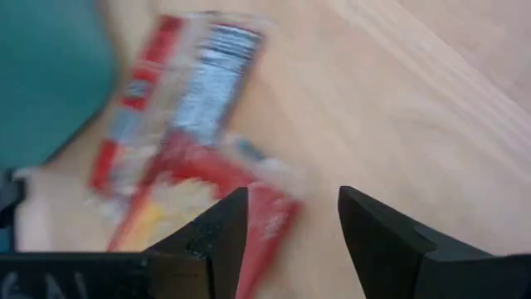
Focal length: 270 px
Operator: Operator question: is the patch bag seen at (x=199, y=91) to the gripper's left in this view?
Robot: Yes
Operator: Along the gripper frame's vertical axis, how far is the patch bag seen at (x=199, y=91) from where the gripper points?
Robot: 2.8 cm up relative to the gripper axis.
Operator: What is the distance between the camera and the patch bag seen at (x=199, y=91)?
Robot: Close to 19.0 cm.
